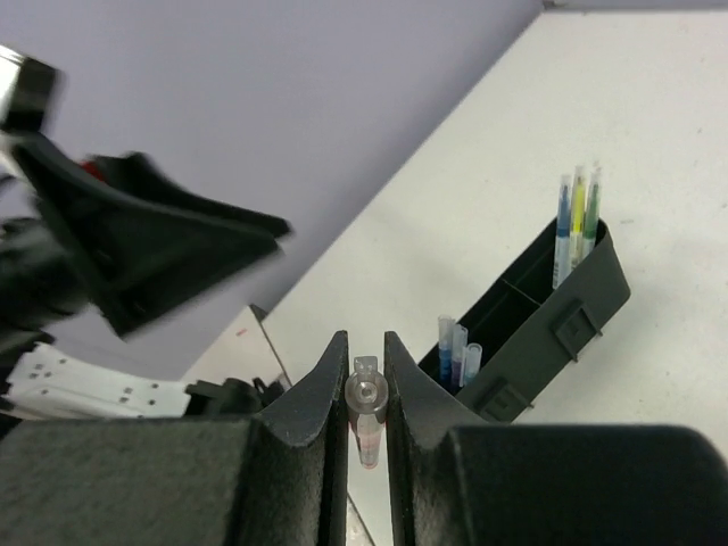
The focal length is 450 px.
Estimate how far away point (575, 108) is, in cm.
58.1
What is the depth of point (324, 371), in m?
0.11
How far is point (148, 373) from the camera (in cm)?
75.7
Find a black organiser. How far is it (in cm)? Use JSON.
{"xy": [531, 327], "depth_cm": 35.5}
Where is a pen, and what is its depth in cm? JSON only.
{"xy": [562, 262], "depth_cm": 38.8}
